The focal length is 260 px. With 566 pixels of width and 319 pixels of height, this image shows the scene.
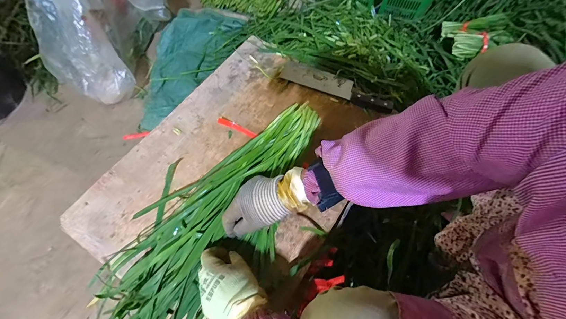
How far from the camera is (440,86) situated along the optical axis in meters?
0.910

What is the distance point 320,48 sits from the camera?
70.9cm

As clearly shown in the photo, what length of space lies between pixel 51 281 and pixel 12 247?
154mm

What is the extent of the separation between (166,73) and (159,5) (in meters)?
0.225

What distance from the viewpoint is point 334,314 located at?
0.287m

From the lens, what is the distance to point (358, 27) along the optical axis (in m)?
0.729

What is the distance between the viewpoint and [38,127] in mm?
890

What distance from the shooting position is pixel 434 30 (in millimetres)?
1042

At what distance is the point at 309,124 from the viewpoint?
513mm

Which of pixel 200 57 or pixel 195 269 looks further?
pixel 200 57

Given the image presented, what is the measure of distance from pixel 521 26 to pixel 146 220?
3.994 ft

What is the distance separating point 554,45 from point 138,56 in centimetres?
136.2

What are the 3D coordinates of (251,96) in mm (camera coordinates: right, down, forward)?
(-73, -148, 597)

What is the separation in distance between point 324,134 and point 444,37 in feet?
2.660

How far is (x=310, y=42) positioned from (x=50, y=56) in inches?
33.94

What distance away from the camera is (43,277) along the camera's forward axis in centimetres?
71.1

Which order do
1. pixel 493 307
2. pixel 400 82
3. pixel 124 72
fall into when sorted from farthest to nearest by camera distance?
pixel 124 72 → pixel 400 82 → pixel 493 307

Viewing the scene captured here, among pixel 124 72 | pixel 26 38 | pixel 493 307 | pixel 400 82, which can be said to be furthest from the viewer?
pixel 26 38

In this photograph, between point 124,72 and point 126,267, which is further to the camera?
point 124,72

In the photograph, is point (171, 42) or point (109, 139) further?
point (171, 42)

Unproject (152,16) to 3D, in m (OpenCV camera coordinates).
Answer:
(-0.466, -0.513, 0.914)

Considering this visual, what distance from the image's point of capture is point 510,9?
37.60 inches

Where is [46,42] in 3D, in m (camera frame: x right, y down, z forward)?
(-0.772, -0.380, 0.832)
